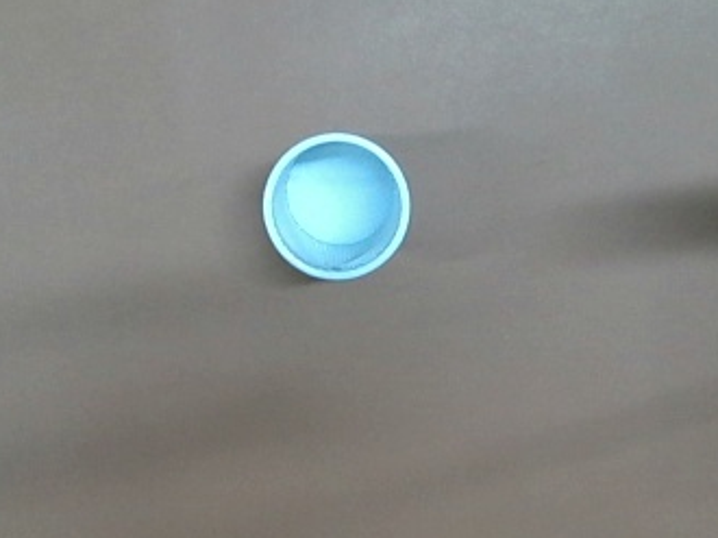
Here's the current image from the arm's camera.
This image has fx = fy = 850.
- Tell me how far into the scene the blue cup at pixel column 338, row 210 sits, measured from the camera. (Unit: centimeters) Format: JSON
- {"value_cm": 60.3}
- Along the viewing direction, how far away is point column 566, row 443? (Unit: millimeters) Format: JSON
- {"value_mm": 646}
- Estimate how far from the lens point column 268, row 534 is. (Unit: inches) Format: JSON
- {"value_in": 26.1}
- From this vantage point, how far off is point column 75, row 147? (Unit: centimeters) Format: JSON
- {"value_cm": 61.3}
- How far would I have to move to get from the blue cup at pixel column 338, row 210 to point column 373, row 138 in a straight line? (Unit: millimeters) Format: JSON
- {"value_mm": 57}
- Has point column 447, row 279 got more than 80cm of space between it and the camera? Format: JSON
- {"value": false}
